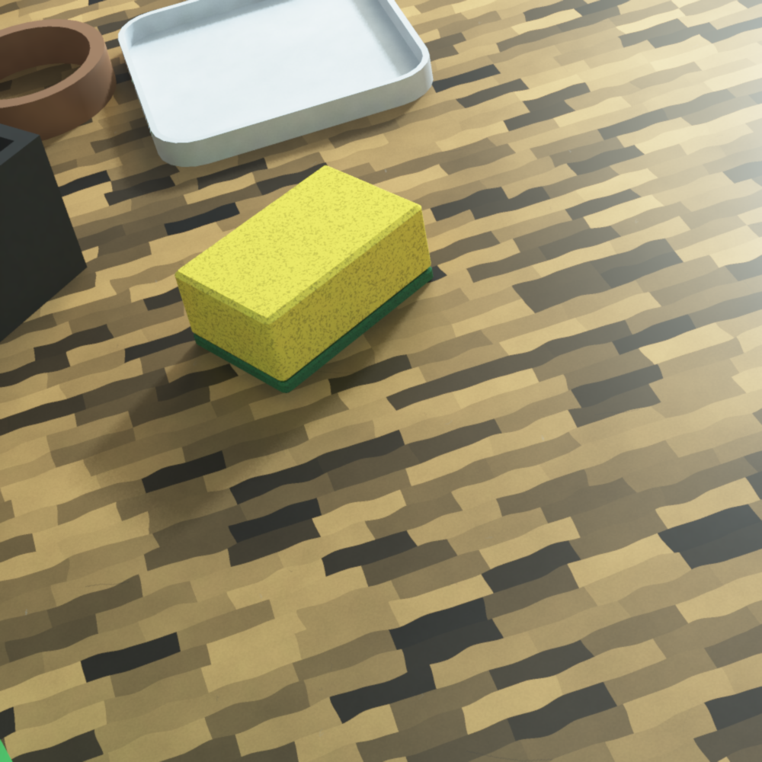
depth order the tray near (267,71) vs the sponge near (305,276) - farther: the tray
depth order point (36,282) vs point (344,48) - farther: point (344,48)
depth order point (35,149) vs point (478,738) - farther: point (35,149)
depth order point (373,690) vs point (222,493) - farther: point (222,493)
